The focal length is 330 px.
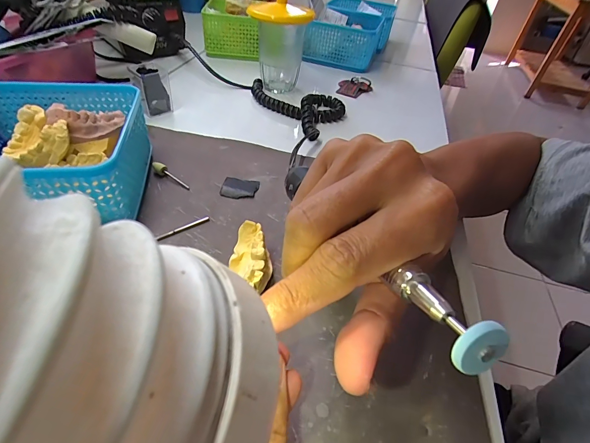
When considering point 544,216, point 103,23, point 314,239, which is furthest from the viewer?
point 103,23

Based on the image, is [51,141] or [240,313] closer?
[240,313]

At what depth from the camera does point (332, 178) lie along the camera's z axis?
0.502ft

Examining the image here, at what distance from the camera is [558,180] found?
29.4cm

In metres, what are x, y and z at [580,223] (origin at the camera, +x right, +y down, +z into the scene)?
(0.236, 0.002, 0.277)

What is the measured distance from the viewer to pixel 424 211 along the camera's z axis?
12.5 centimetres

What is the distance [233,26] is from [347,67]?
7.74 inches

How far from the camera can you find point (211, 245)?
0.248 metres

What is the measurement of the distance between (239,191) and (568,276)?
0.304 m

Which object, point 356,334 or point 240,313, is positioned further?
point 356,334

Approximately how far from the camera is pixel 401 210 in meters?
0.128

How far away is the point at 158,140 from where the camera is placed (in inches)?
13.68

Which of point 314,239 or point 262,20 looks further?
point 262,20

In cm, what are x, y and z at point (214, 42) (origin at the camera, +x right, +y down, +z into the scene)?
(-13.0, -28.9, 53.0)

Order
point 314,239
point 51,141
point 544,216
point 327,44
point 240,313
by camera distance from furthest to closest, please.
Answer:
point 327,44
point 544,216
point 51,141
point 314,239
point 240,313

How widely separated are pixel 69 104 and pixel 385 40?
579mm

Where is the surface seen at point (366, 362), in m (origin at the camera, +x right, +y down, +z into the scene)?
(0.027, 0.053, 0.125)

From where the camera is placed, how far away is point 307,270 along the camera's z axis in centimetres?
12.2

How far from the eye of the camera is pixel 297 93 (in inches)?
18.71

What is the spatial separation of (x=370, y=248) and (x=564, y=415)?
317mm

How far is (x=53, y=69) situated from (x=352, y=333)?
44.2 cm

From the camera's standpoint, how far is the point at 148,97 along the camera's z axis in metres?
0.372

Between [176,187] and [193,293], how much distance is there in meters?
0.250
